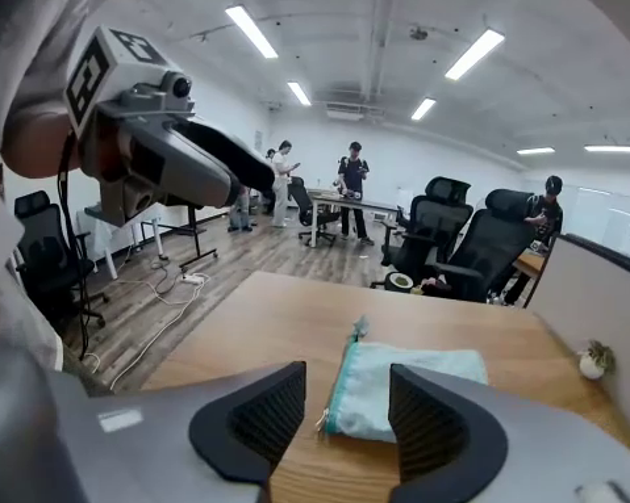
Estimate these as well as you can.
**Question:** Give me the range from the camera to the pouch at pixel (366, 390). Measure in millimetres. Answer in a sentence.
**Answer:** From where the picture was taken, the pouch at pixel (366, 390) is about 192 mm away.

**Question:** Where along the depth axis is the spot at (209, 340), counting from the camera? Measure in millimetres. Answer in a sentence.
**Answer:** Relative to the camera, the spot at (209, 340) sits at a depth of 285 mm.

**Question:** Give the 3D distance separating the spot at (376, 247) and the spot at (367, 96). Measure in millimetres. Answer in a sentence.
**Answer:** Taking depth into account, the spot at (376, 247) and the spot at (367, 96) are 3887 mm apart.

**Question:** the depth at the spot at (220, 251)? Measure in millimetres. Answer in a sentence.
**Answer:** As far as I can tell, the spot at (220, 251) is 2716 mm from the camera.

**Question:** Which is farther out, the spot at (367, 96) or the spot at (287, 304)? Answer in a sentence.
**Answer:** Ranking the spot at (367, 96) and the spot at (287, 304) by depth, the farther comes out as the spot at (367, 96).

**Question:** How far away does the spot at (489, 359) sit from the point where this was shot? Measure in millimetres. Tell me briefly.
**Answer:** The camera depth at the spot at (489, 359) is 237 mm.

